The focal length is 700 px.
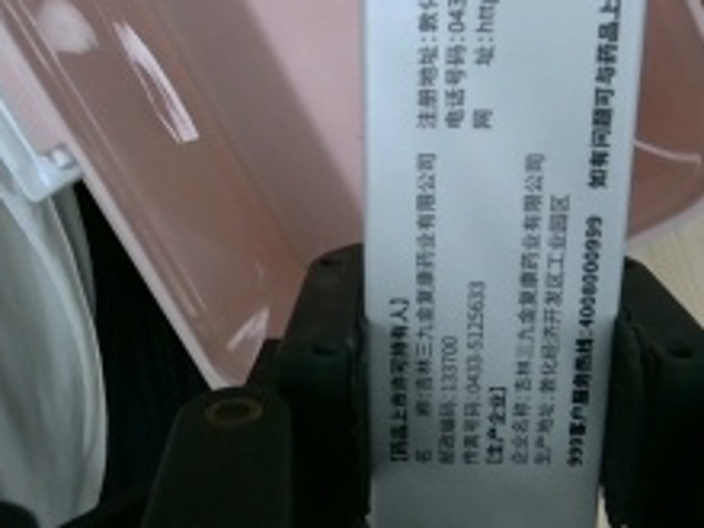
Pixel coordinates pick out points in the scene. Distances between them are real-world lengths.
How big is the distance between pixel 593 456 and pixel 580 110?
43 mm

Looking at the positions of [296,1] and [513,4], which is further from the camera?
[296,1]

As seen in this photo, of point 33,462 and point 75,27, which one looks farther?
point 33,462

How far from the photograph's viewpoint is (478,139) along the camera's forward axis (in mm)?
78

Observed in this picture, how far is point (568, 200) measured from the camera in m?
0.078

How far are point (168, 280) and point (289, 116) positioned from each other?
0.130 m

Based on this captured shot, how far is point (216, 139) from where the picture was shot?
0.305 metres

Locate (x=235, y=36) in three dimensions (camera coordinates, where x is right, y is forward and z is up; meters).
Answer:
(-0.048, 0.295, 0.095)

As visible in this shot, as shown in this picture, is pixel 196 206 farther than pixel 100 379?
No

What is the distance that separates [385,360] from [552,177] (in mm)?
30

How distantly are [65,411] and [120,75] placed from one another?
218 millimetres

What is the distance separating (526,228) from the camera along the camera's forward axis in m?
0.080

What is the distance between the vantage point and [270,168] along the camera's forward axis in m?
0.307

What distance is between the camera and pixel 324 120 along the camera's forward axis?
11.83 inches

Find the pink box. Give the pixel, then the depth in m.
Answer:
(216, 78), 0.300 m

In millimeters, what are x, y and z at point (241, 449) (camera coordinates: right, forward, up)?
(-10, 66, -17)

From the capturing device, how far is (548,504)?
0.089 m

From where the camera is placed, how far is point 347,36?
29.2 cm
